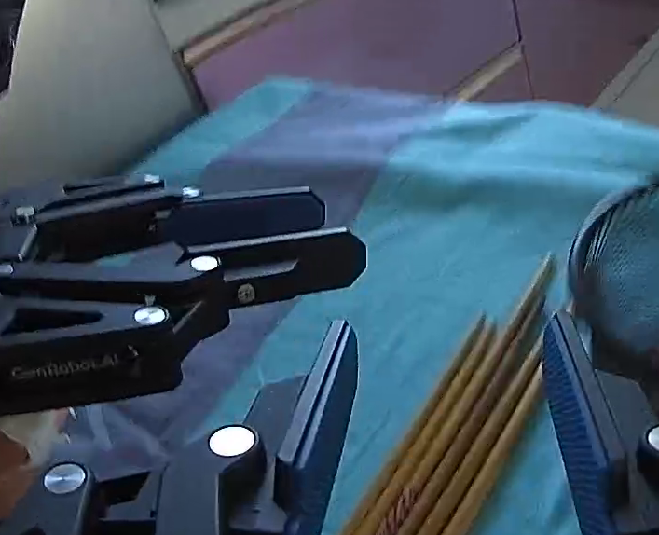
depth at the spot at x=79, y=157 (centimeters): 57.6
depth at the spot at x=390, y=504 (centimeters): 22.2
depth at the spot at x=525, y=380 (centimeters): 24.2
depth at the spot at x=41, y=420 (centimeters): 16.7
depth at the spot at x=454, y=133 (centimeters): 39.7
depth at the spot at x=556, y=250 (centimeters): 29.1
depth at the spot at x=138, y=492 (centimeters): 8.2
3D dist the spot at x=41, y=420 to the spot at x=556, y=250 (centimeters): 25.8
